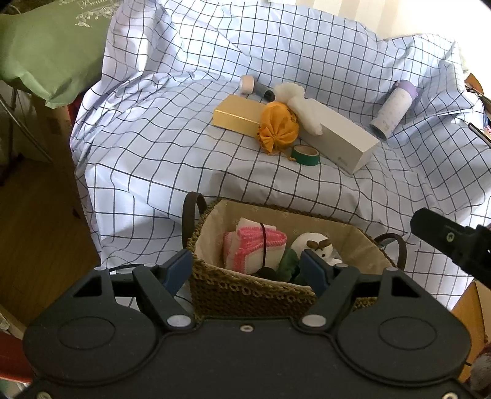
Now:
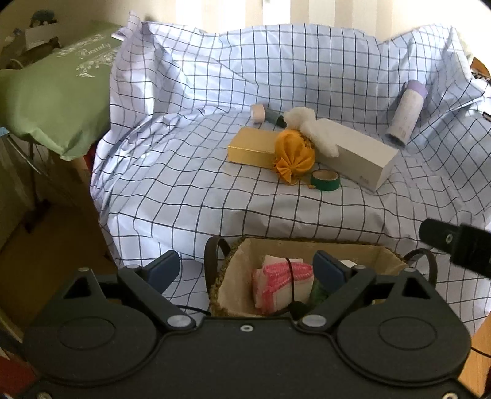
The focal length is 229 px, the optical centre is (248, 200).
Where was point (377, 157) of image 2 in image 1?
[359, 142]
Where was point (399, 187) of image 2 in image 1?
[375, 174]
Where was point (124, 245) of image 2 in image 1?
[98, 197]
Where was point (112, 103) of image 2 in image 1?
[106, 55]
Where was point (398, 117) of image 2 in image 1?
[384, 111]
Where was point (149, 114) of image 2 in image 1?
[140, 71]
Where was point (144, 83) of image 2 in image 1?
[140, 39]
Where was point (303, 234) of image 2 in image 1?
[278, 202]
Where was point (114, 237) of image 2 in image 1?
[90, 188]
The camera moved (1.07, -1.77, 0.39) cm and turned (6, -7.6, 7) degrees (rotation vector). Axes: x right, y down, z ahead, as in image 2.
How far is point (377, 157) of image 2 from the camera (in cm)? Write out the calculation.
In image 1: (359, 142)
Lens distortion: too large to triangulate
Depth by eye ~ 32.6 cm
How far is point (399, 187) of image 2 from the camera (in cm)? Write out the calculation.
In image 1: (375, 174)
Lens distortion: too large to triangulate
Depth by eye ~ 33.2 cm
